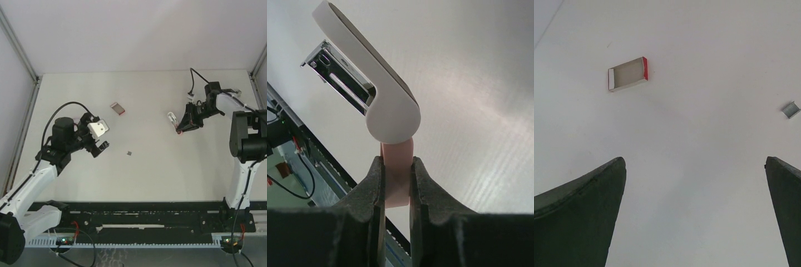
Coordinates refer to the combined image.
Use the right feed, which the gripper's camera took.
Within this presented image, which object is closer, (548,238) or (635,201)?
(548,238)

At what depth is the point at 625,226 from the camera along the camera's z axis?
0.34 m

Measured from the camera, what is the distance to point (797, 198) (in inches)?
3.81

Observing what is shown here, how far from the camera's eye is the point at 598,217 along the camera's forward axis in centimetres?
11.3

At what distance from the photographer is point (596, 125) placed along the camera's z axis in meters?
0.40

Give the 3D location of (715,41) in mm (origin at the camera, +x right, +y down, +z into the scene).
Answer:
(67, -131, 333)

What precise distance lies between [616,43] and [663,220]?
0.30m

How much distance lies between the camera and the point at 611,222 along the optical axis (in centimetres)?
13.0

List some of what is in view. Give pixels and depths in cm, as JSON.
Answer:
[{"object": "small red-and-white box", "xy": [627, 73], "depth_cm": 38.9}]

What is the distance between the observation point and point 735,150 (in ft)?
0.94

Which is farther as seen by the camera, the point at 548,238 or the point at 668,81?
the point at 668,81

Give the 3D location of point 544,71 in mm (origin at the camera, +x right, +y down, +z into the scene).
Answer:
(-234, -118, 493)

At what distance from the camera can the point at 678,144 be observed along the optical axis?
0.33 m

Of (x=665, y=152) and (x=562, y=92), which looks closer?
(x=665, y=152)

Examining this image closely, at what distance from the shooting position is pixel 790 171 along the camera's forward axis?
10.7cm

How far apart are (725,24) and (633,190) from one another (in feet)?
0.87

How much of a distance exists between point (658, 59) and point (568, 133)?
19.6cm

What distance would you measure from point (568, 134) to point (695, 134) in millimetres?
231
